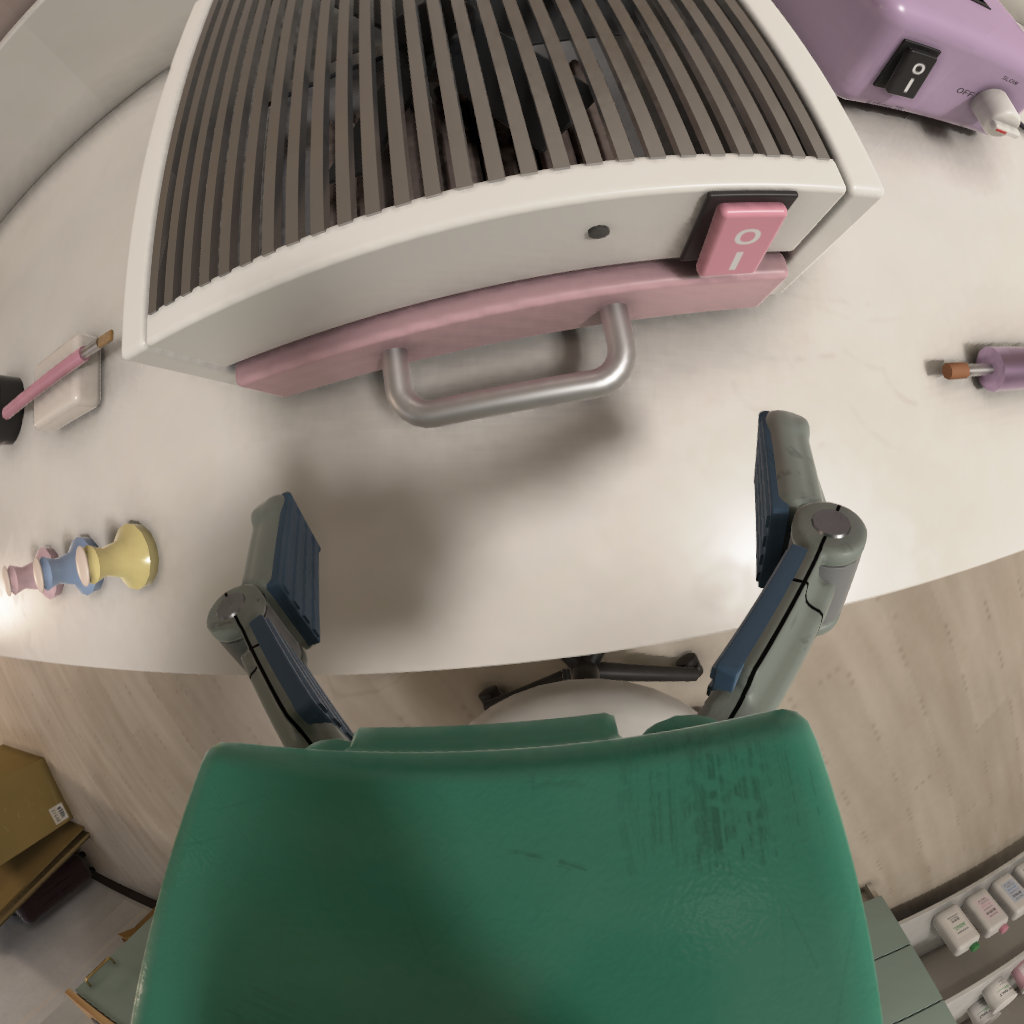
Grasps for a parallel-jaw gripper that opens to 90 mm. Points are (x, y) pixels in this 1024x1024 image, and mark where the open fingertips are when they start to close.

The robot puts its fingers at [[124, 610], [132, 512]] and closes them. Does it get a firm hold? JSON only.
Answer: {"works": true}

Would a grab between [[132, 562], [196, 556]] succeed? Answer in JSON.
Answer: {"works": false, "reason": "finger_hits_object"}

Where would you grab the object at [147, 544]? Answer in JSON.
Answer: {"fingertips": [[123, 601], [129, 520]]}

